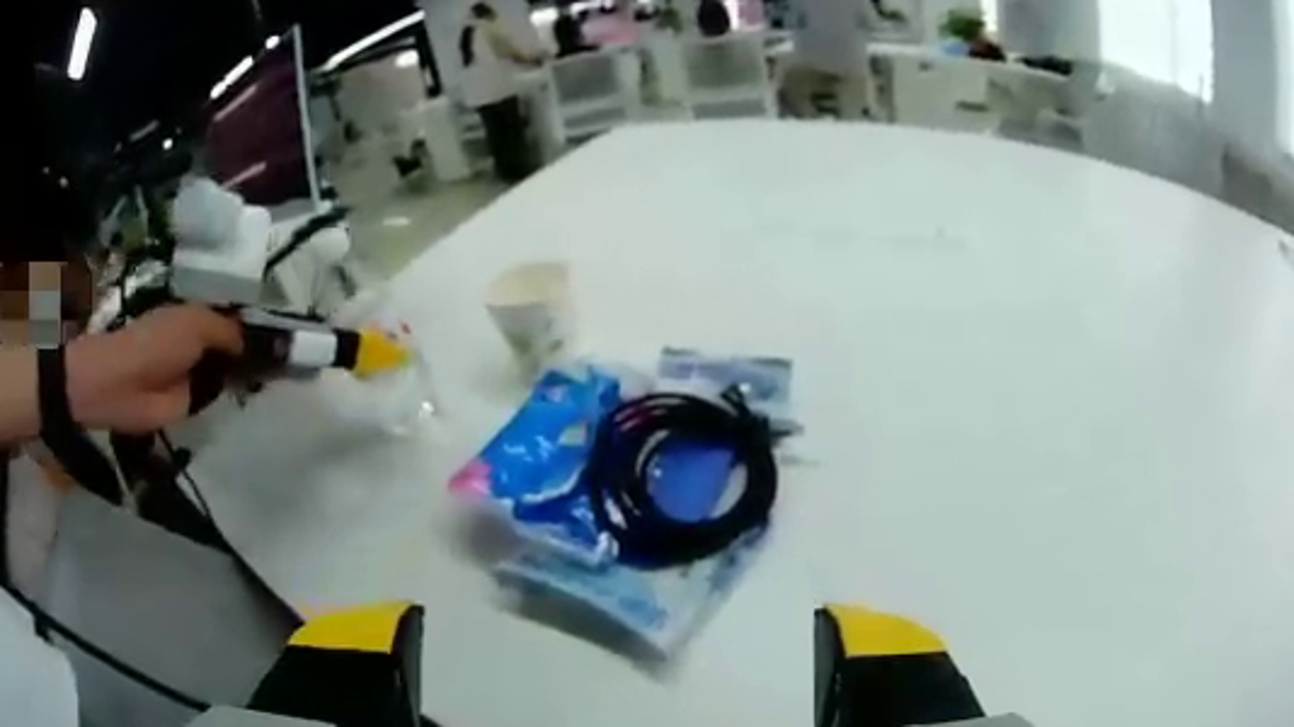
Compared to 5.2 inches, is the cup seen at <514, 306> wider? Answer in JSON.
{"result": false}
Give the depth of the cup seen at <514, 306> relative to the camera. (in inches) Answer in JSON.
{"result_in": 14.4}
